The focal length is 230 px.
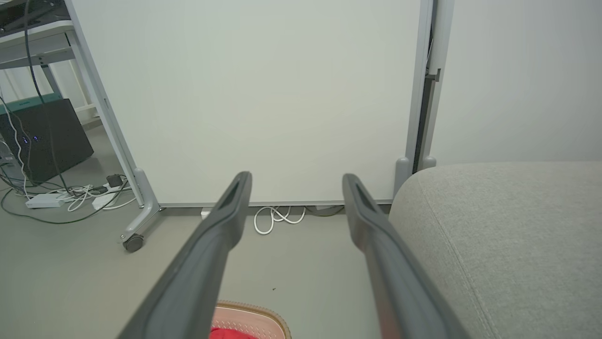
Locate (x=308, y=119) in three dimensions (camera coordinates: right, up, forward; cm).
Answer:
(3.2, 15.1, 70.8)

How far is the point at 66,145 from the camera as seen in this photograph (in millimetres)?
1675

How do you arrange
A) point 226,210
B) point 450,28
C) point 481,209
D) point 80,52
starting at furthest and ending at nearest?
point 80,52
point 450,28
point 481,209
point 226,210

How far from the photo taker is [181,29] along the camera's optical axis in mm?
628

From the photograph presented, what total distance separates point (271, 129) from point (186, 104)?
0.931ft

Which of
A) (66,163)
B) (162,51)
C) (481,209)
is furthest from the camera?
(66,163)

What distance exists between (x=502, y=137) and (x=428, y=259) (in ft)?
1.943

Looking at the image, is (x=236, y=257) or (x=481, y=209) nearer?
(x=481, y=209)

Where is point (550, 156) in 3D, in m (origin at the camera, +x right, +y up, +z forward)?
(0.774, 0.039, 0.663)

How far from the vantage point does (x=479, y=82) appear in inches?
23.68

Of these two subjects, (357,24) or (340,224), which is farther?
(340,224)

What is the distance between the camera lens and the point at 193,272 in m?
0.063

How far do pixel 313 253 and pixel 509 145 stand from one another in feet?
2.249

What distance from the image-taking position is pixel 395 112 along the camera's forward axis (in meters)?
0.668

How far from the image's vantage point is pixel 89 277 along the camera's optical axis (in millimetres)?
730

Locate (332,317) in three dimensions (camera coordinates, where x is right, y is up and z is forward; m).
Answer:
(0.084, -0.361, 0.552)

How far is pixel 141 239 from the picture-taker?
834 mm

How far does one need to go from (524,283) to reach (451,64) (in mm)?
569

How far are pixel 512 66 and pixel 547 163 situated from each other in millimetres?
310

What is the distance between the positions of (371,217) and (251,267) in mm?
715

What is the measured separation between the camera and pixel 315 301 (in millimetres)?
595

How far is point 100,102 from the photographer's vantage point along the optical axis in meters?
0.758

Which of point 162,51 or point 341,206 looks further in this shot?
point 341,206
